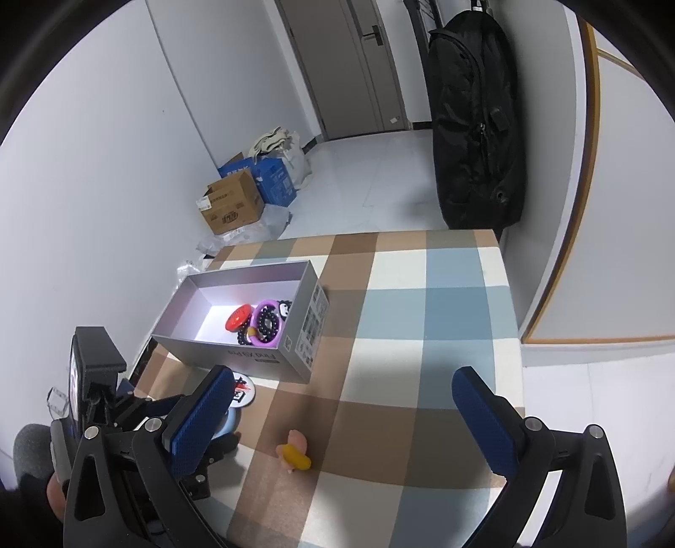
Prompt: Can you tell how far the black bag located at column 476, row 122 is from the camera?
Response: around 29.0cm

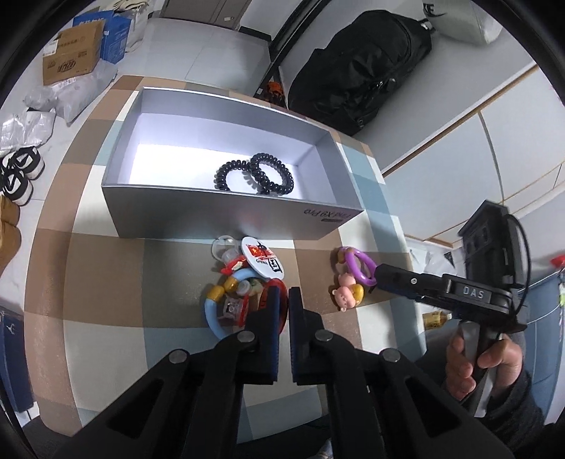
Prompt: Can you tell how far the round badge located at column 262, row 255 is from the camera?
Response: around 15.8cm

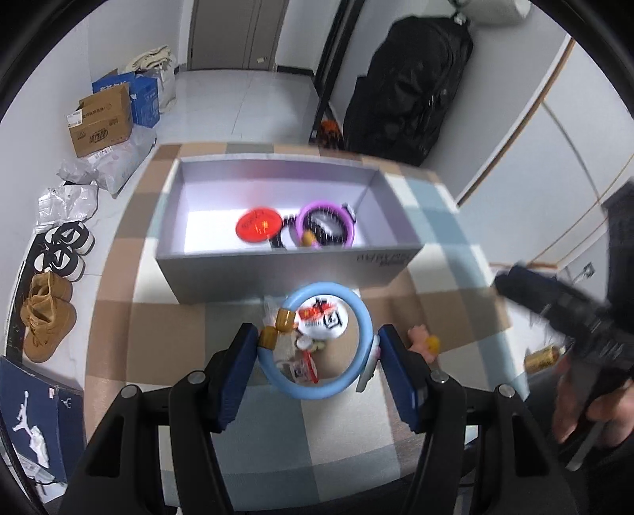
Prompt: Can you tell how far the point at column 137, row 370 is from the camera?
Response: around 12.7cm

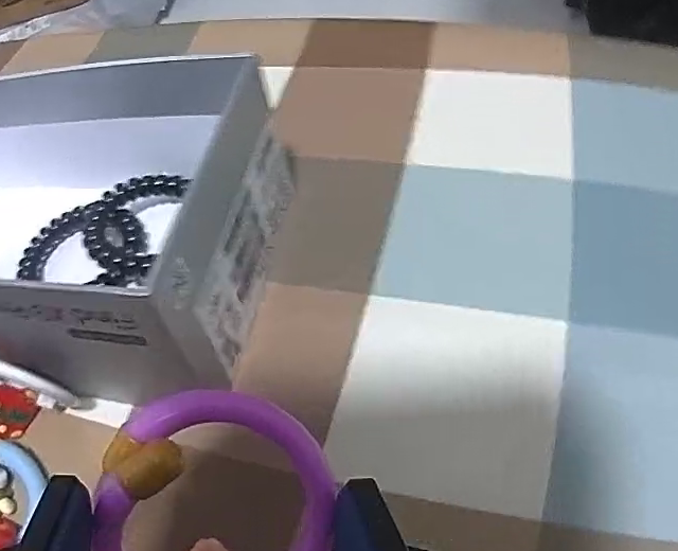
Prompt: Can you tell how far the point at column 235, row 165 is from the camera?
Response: around 18.6cm

